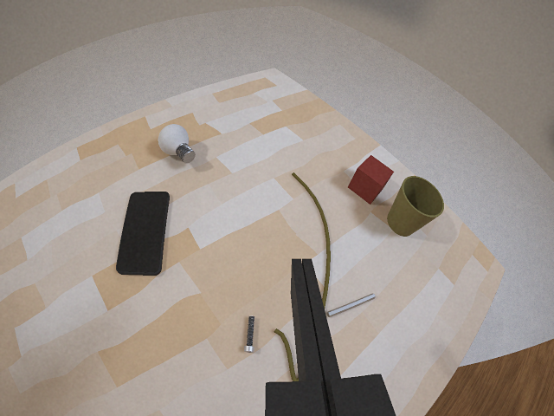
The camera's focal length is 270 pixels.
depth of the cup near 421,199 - 43.3 cm
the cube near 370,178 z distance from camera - 43.6 cm
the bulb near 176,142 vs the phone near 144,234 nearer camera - The phone
